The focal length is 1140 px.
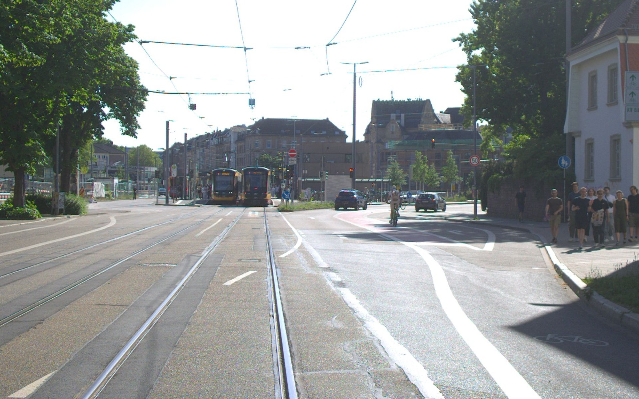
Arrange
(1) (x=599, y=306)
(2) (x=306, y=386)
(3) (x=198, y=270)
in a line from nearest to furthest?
(2) (x=306, y=386), (1) (x=599, y=306), (3) (x=198, y=270)

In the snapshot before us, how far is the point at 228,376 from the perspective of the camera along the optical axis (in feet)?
30.3

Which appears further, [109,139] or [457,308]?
[109,139]

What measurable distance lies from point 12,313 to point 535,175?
161 ft

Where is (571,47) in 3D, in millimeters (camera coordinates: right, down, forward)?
(14738, -8570, 66199)

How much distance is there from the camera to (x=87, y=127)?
6525 cm

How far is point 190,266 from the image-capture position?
21.5 meters

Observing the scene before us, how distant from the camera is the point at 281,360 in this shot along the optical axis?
10.1 metres

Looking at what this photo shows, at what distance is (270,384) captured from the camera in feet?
29.2

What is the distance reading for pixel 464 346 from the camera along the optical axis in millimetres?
11219

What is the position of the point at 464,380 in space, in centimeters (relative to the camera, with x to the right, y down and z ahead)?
(118, 147, 913)

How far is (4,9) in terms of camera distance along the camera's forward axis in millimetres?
32248

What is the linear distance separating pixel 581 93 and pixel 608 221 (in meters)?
21.8

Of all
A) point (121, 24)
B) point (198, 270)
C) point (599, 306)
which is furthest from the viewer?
point (121, 24)

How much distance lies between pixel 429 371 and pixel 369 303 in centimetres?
596

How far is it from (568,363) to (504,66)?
6117 centimetres

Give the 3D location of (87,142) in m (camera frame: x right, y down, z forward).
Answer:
(-13.32, -3.06, 65.99)

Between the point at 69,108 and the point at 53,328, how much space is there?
4378 cm

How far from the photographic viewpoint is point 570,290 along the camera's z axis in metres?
19.5

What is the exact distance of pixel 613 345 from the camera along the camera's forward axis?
12.0m

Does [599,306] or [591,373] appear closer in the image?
[591,373]

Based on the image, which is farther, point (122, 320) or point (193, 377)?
point (122, 320)

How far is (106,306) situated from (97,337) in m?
2.89
